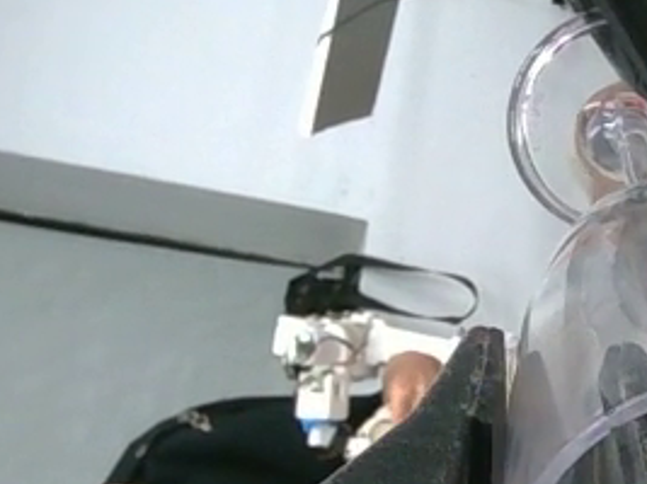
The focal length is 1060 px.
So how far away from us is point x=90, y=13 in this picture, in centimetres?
I'd estimate 288.1cm.
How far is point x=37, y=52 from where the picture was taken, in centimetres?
Roughly 282.8cm from the viewpoint.
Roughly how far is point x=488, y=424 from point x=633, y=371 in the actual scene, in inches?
It comes to 0.8in.
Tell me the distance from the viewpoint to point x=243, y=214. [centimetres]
281.7cm.
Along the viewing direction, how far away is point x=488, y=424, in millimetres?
Approximately 104mm.
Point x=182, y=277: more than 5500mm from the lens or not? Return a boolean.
false
